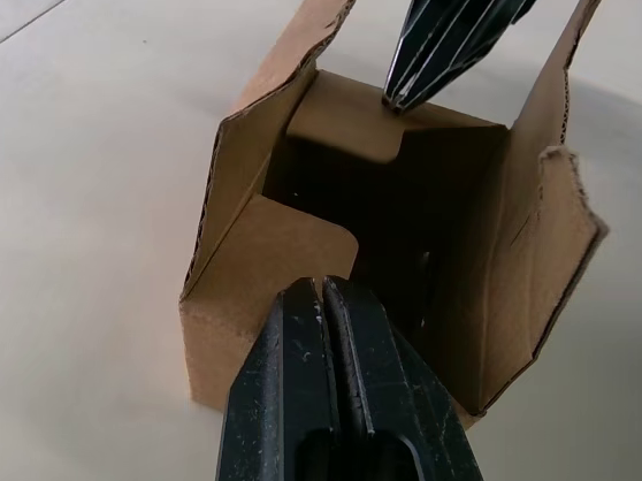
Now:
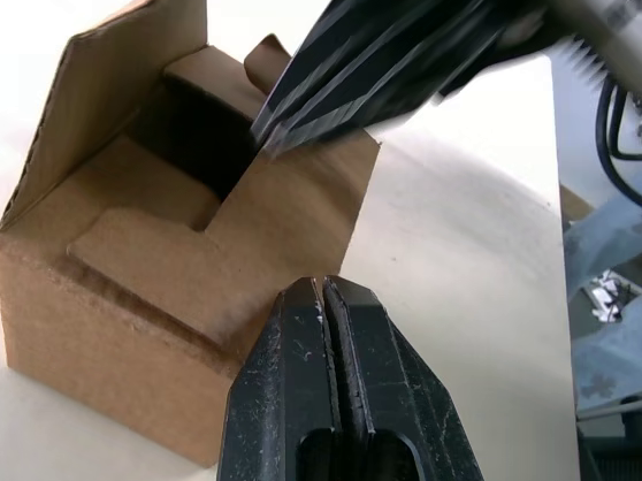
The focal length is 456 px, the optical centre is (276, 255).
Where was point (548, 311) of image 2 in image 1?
out of view
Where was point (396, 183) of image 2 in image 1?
hidden
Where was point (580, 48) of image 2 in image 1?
out of view
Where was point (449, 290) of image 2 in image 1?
hidden
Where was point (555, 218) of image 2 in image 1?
out of view
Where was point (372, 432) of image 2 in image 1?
on the gripper
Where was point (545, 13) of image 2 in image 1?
out of view
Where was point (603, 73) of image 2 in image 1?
out of view
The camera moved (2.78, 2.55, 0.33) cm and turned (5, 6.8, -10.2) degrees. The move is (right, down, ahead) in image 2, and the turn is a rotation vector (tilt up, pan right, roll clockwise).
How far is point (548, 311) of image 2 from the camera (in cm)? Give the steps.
In image 1: out of view, so can't triangulate
Depth by eye ≈ 24.5 cm
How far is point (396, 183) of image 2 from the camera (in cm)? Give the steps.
In image 1: hidden, so can't triangulate
Depth by eye ≈ 25.6 cm
